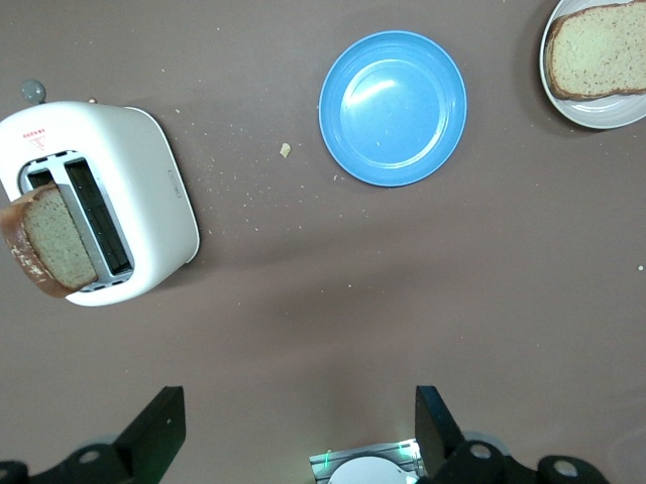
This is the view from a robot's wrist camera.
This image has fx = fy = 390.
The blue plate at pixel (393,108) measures 20.0 centimetres across.
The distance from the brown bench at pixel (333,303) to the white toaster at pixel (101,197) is 35.3 centimetres.
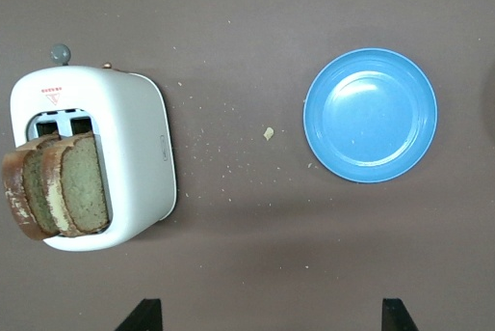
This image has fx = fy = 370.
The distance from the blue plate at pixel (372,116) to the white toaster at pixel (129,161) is 34.8 centimetres.
